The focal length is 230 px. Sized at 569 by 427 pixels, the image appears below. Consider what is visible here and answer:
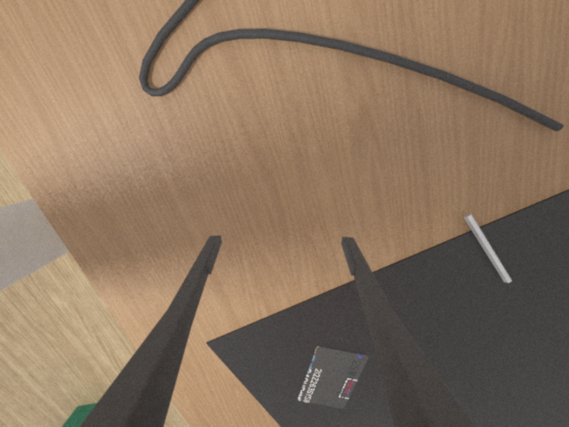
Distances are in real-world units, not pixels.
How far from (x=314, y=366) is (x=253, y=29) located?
0.962 ft

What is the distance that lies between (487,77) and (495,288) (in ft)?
0.557

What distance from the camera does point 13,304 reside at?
1.173 meters

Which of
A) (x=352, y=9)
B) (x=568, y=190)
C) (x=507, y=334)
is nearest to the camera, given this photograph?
(x=352, y=9)

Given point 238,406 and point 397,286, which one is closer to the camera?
point 397,286

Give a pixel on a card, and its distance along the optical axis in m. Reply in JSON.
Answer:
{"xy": [332, 376], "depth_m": 0.247}

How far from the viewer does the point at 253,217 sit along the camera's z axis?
18.9cm

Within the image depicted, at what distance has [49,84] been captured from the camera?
0.522 feet

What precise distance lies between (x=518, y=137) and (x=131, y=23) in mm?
266

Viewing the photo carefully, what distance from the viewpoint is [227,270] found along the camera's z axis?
207 millimetres

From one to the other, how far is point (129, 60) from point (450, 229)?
0.263m

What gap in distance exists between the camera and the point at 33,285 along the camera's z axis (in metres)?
1.126

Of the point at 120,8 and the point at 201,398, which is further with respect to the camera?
the point at 201,398

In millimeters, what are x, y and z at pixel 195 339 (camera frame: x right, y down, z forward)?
(-91, 129, 238)

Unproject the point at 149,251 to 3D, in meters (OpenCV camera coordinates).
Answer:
(-0.117, 0.033, 0.203)

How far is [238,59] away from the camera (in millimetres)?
150

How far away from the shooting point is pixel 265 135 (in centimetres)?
16.6

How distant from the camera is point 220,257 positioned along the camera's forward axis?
0.666 ft
